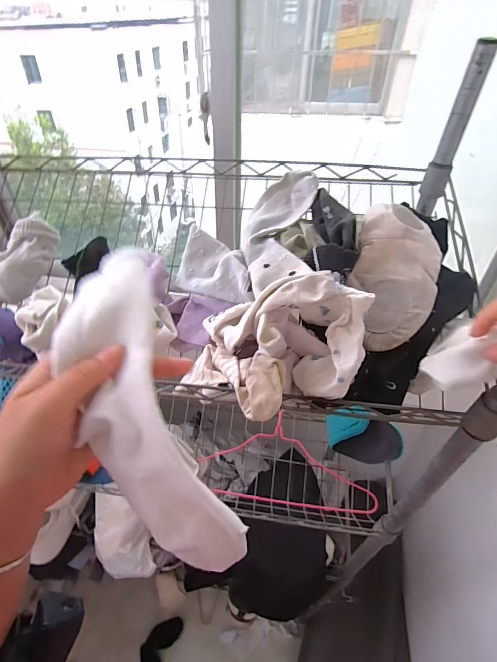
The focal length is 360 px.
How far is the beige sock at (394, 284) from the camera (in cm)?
43.9
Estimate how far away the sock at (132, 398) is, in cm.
24.5
